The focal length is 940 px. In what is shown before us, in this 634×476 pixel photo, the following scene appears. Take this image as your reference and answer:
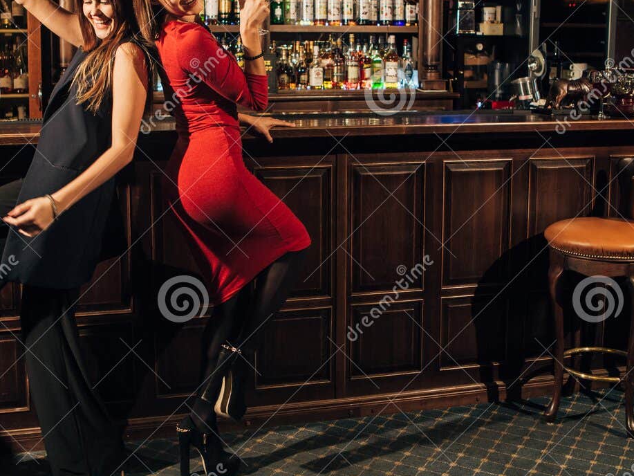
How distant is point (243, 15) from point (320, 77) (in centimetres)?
339

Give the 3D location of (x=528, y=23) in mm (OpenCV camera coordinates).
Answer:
(1515, -1535, 6778)

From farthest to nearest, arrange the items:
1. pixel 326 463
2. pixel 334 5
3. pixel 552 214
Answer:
pixel 334 5 > pixel 552 214 > pixel 326 463

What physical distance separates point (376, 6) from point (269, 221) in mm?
3667

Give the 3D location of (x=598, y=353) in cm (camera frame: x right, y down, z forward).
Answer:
(120, 50, 410)

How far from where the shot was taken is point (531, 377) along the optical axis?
397 centimetres

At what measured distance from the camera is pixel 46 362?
2.90 metres

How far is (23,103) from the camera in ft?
19.1

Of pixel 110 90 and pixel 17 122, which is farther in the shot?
pixel 17 122

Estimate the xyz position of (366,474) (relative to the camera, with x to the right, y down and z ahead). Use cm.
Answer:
(17, 79, 319)

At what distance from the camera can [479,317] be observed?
12.7 feet

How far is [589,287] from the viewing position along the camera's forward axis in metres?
3.95

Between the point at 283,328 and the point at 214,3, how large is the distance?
3.06 meters

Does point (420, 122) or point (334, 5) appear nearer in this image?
point (420, 122)

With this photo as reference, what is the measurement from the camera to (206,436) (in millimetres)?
3110

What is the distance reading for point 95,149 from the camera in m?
2.75

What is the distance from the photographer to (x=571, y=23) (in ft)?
23.0

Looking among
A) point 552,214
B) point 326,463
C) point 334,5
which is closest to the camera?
point 326,463

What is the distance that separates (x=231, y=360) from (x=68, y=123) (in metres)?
0.91

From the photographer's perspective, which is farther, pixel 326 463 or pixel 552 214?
pixel 552 214

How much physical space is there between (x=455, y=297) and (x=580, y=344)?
0.65m

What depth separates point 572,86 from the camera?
405cm

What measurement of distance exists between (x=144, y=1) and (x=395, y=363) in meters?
1.78
